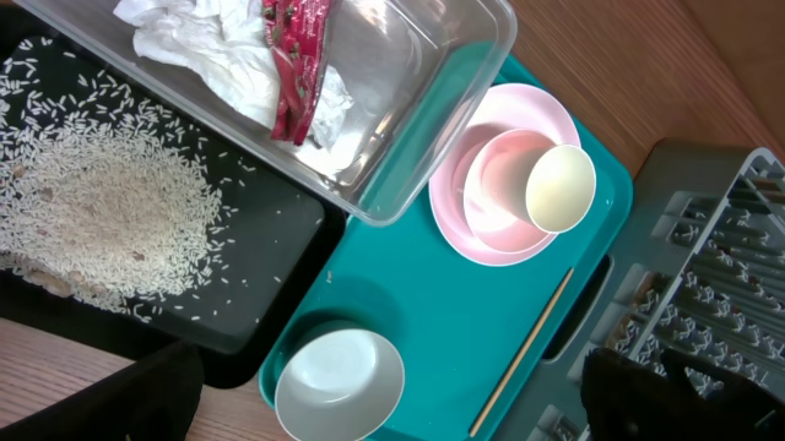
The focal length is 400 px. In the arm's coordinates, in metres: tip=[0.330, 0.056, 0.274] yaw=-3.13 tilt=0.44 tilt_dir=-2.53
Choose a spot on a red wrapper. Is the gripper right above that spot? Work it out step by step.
Red wrapper: at (296, 17)
Where the gripper would land: (276, 196)
Error right in the picture ≈ 0.015 m
Error up in the picture ≈ 0.135 m
Picture right, in the arm's axes = (cos(yaw), sin(yaw)) = (cos(-3.13), sin(-3.13)) = (-1.000, -0.012)
Picture up, in the arm's axes = (-sin(yaw), cos(yaw)) = (0.012, -1.000)
Move = error right · picture right + error up · picture up = 0.015 · (-1.000, -0.012) + 0.135 · (0.012, -1.000) = (-0.013, -0.135) m
New position = tip + move = (0.330, 0.056) + (-0.013, -0.135) = (0.317, -0.079) m
Distance to move = √((-0.013)² + (-0.135)²) = 0.136 m
Lined up (within 0.02 m)? 0.136 ≥ 0.02, so no
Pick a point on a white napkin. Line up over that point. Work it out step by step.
White napkin: at (200, 36)
Where the gripper would land: (276, 196)
Error right in the picture ≈ -0.050 m
Error up in the picture ≈ 0.121 m
Picture right, in the arm's axes = (cos(yaw), sin(yaw)) = (cos(-3.13), sin(-3.13)) = (-1.000, -0.012)
Picture up, in the arm's axes = (-sin(yaw), cos(yaw)) = (0.012, -1.000)
Move = error right · picture right + error up · picture up = -0.050 · (-1.000, -0.012) + 0.121 · (0.012, -1.000) = (0.051, -0.120) m
New position = tip + move = (0.330, 0.056) + (0.051, -0.120) = (0.381, -0.064) m
Distance to move = √(0.051² + (-0.120)²) = 0.130 m
Lined up before the move (within 0.02 m)? 0.130 ≥ 0.02, so no
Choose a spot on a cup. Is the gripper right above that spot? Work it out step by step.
Cup: at (537, 179)
Where the gripper would land: (276, 196)
Error right in the picture ≈ 0.202 m
Error up in the picture ≈ 0.020 m
Picture right, in the arm's axes = (cos(yaw), sin(yaw)) = (cos(-3.13), sin(-3.13)) = (-1.000, -0.012)
Picture up, in the arm's axes = (-sin(yaw), cos(yaw)) = (0.012, -1.000)
Move = error right · picture right + error up · picture up = 0.202 · (-1.000, -0.012) + 0.020 · (0.012, -1.000) = (-0.202, -0.022) m
New position = tip + move = (0.330, 0.056) + (-0.202, -0.022) = (0.128, 0.034) m
Distance to move = √((-0.202)² + (-0.022)²) = 0.203 m
Lined up (within 0.02 m)? 0.203 ≥ 0.02, so no
